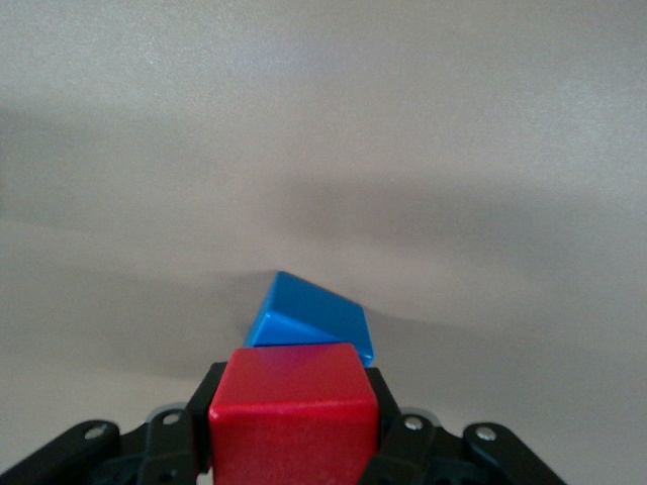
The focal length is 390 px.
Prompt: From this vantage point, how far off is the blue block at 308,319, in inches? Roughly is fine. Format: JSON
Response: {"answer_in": 7}

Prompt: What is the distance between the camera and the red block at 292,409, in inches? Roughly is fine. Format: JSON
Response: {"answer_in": 5}

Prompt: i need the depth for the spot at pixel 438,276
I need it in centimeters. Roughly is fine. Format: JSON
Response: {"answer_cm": 20}

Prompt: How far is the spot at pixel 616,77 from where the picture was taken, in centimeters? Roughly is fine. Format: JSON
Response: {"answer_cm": 18}

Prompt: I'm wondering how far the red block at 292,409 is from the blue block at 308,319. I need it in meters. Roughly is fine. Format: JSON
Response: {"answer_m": 0.05}

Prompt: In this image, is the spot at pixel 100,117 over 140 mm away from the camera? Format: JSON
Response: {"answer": true}

